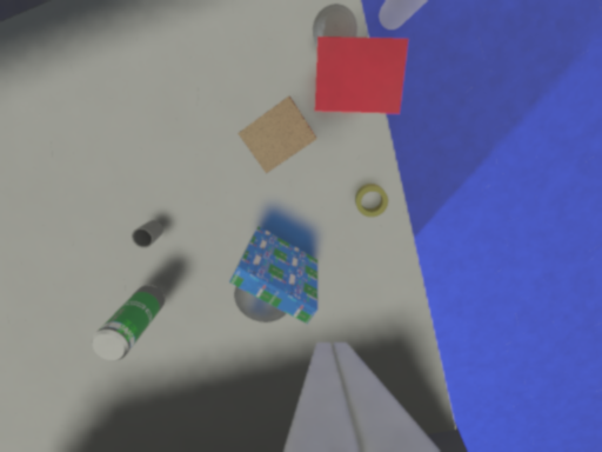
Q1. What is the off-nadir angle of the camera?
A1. 20 deg

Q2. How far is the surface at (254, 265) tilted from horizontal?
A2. 90 deg

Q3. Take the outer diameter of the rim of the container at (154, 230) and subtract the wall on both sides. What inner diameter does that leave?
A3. 29 mm

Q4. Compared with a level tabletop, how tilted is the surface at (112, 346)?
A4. 0 deg

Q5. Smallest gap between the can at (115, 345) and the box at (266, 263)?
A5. 190 mm

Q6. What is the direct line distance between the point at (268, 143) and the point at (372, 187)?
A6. 164 mm

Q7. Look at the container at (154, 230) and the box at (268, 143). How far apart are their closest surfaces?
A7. 197 mm

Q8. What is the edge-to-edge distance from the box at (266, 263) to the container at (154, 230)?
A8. 144 mm

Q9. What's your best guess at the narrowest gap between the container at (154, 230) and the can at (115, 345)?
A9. 88 mm

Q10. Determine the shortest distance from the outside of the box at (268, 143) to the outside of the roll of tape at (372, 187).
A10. 100 mm

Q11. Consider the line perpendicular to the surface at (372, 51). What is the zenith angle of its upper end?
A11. 0 deg

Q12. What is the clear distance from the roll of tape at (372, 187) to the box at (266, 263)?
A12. 108 mm

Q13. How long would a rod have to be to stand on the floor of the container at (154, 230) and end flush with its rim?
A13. 35 mm

